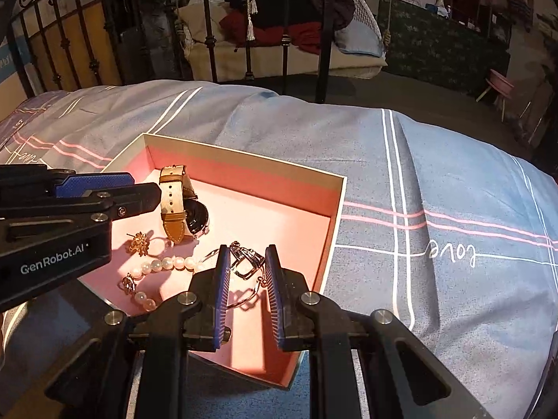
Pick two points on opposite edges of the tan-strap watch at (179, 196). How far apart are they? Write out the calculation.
Physical span ≈ 5.5 cm
Edge pixels: (171, 166), (190, 236)
Apparent span = √((190 - 171)² + (236 - 166)²) = 73 px
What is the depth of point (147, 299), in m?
0.161
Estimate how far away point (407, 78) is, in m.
1.685
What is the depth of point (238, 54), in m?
1.053
